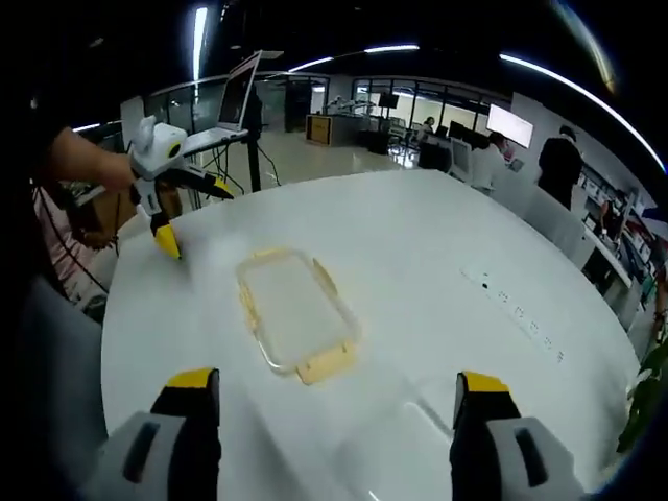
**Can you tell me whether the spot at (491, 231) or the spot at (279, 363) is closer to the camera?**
The spot at (279, 363).

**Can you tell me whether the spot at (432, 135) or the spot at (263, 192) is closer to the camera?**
The spot at (263, 192).

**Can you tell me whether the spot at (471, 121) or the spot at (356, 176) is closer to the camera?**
The spot at (356, 176).

